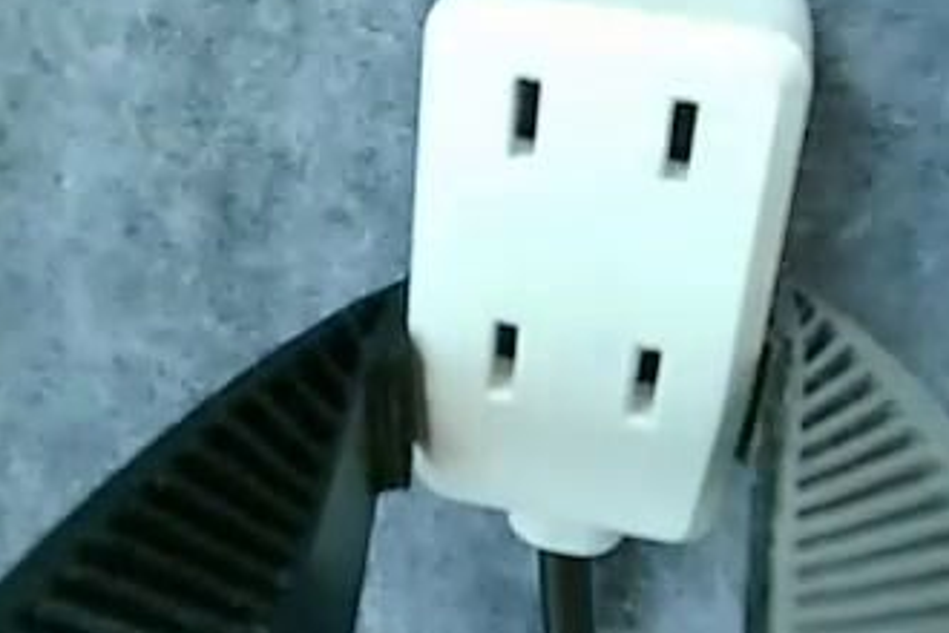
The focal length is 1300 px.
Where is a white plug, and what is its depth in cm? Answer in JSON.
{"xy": [613, 96], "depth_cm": 9.2}
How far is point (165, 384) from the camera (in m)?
0.126
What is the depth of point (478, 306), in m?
0.103
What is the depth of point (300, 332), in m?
0.112
